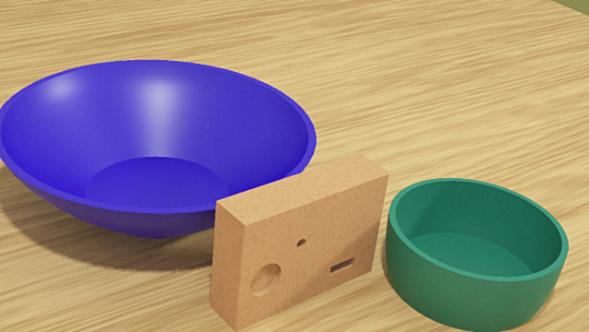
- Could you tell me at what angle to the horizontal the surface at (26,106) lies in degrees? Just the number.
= 60
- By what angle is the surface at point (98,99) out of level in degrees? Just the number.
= 48
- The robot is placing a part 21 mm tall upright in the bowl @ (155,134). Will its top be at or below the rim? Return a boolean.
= True
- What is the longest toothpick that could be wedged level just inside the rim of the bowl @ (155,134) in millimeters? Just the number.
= 169
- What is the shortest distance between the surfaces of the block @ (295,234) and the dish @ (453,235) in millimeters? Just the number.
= 4
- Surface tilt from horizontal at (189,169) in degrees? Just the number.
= 0
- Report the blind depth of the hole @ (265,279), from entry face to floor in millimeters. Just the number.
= 3
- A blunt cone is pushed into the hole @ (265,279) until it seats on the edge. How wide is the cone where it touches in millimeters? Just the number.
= 19
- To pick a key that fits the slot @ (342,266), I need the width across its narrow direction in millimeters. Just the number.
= 6
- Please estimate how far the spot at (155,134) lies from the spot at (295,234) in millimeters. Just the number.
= 168
